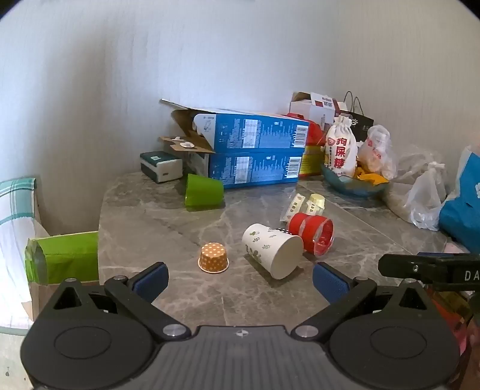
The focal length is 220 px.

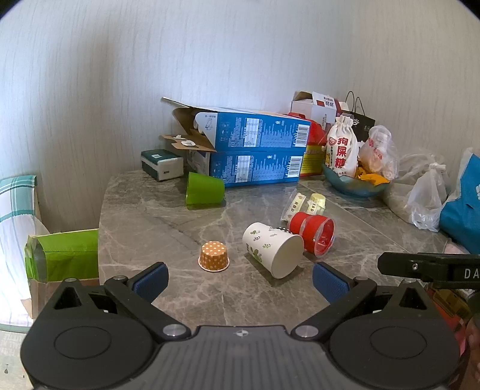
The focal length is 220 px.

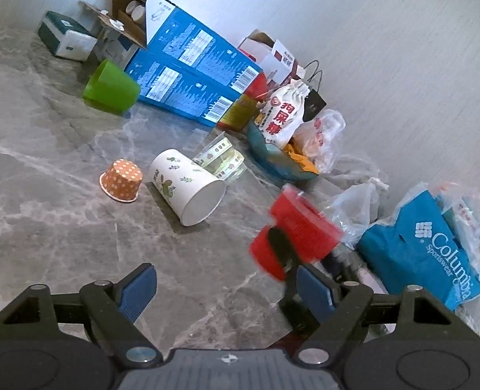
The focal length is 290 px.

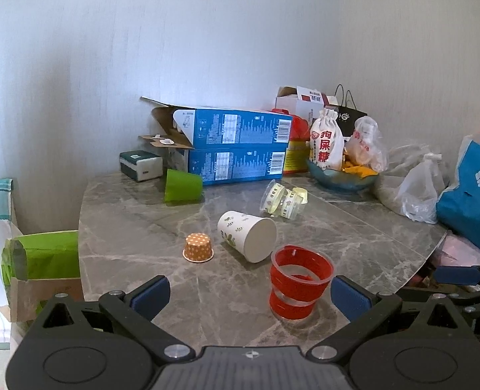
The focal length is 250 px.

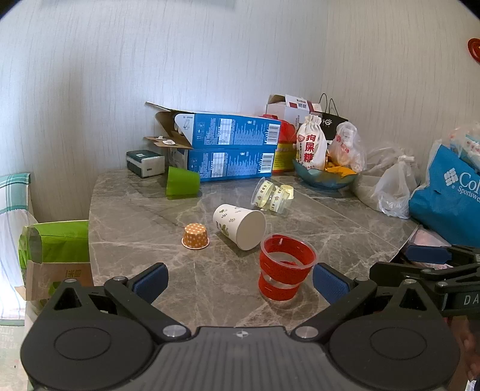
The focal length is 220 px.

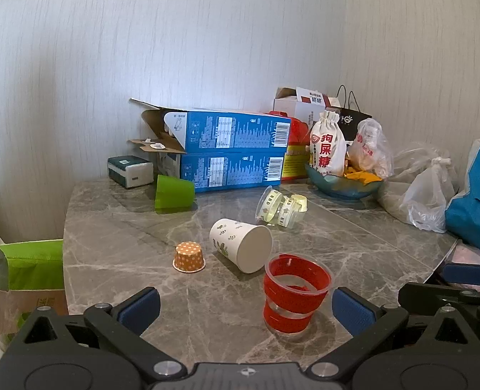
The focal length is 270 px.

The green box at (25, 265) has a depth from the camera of 34.5 centimetres.
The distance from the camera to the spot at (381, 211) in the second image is 57.8 centimetres.
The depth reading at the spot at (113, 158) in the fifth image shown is 69.5 centimetres.
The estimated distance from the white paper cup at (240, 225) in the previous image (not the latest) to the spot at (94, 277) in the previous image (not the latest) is 24.1 centimetres.
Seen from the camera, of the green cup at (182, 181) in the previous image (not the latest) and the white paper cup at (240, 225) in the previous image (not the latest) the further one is the green cup.
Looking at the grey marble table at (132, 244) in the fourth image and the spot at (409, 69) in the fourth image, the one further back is the spot at (409, 69) in the fourth image.
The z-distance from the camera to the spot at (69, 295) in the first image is 7.3 centimetres.
